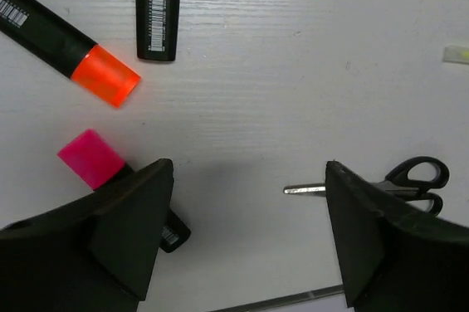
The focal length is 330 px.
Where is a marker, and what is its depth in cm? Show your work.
Pixel: (28, 23)
Endpoints: (46, 62), (72, 26)
Size in pixels = √((72 − 46)² + (62 − 26)²) = 44 px
Physical size ≈ 2.6 cm
Depth = focal length × physical size ÷ size in pixels = 330 × 2.6 ÷ 44 = 19.5 cm
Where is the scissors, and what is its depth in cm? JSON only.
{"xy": [397, 183], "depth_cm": 28.7}
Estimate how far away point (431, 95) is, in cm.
28.4
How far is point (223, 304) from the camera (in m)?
0.273
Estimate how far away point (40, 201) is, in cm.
21.6
